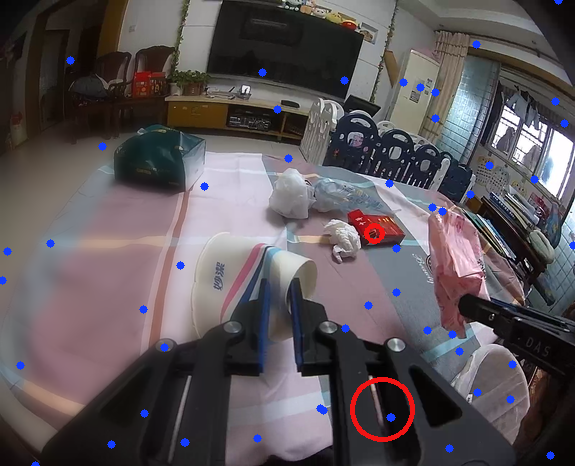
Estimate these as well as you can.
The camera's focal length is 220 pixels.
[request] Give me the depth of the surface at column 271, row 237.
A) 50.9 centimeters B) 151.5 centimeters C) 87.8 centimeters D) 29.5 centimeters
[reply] D)
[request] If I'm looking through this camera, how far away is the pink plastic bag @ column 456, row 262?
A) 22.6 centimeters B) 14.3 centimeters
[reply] B)
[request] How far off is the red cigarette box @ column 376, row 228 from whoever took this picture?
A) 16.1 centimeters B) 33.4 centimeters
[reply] B)
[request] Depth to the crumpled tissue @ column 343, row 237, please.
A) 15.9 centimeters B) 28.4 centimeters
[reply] B)
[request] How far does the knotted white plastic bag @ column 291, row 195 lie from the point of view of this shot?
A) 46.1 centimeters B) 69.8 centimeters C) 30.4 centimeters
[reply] C)
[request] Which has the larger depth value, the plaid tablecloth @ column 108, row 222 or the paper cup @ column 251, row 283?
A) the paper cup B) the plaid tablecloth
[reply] B)
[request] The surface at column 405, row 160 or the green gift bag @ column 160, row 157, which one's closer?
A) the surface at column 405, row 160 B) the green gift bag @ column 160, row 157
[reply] B)
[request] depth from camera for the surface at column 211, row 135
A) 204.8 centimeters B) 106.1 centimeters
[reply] A)
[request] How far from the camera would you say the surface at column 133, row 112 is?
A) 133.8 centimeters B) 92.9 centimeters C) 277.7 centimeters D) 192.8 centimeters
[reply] D)
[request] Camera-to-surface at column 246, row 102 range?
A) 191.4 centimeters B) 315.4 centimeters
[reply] A)
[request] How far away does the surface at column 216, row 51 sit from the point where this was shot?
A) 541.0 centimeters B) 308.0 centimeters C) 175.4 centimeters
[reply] C)
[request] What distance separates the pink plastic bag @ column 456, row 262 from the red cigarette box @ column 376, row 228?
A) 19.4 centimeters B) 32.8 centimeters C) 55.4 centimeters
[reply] A)
